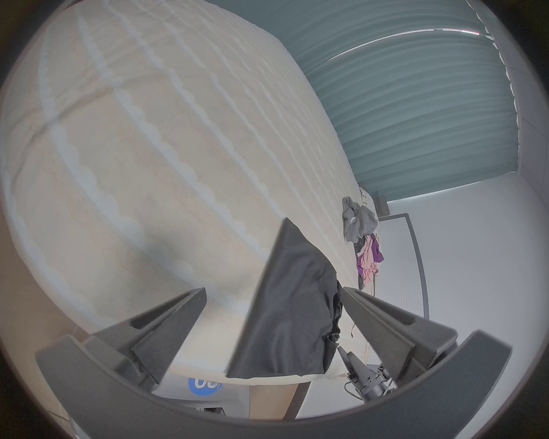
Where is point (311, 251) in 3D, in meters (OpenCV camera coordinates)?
(0.073, 0.061, 0.281)

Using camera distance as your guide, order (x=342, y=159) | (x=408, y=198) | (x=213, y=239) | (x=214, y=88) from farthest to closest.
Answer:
1. (x=408, y=198)
2. (x=342, y=159)
3. (x=214, y=88)
4. (x=213, y=239)

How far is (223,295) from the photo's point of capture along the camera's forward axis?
14.4 cm

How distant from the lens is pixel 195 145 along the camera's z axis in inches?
5.79

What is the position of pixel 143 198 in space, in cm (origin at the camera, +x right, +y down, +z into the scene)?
(-11.2, -1.8, 10.2)

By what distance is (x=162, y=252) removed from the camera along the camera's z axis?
0.356ft

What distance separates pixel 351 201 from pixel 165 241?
688 mm

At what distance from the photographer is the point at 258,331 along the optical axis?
0.152m

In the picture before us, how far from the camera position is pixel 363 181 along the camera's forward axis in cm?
158.3

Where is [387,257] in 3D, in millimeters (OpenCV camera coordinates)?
(1033, 344, 1122)

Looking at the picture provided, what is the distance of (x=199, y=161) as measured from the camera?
15.0 cm

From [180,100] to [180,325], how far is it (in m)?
0.226

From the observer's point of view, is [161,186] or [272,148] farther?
[272,148]

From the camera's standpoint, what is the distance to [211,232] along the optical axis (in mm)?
149

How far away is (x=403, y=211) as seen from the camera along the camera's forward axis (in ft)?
4.422

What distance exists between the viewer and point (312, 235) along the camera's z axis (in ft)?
1.075

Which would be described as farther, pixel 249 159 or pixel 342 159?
pixel 342 159

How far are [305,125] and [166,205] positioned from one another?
1.660 ft

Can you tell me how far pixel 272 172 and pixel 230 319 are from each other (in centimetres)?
22.7

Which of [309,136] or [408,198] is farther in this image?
[408,198]

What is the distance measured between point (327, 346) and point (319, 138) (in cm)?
68.2

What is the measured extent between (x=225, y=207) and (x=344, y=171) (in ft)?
2.995

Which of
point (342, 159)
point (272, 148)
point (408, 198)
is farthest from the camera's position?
point (408, 198)
